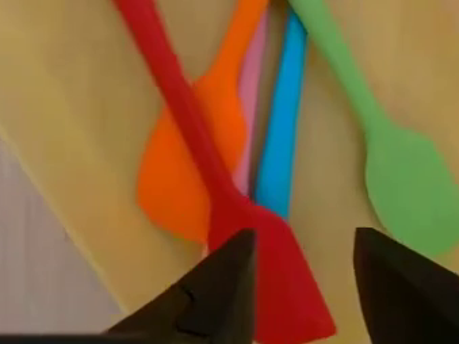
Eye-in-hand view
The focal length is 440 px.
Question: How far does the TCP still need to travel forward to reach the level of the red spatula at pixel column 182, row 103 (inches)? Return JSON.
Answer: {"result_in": 3.1}

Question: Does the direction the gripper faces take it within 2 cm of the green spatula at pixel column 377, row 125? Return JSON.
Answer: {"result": false}

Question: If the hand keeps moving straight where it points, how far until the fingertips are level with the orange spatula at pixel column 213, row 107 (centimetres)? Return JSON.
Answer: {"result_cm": 7.8}

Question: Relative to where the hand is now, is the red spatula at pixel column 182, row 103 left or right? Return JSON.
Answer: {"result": "left"}

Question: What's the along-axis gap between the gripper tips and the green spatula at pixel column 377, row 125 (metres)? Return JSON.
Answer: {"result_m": 0.095}

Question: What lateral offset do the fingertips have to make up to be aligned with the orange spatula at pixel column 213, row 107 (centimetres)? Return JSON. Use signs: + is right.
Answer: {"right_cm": -3.0}

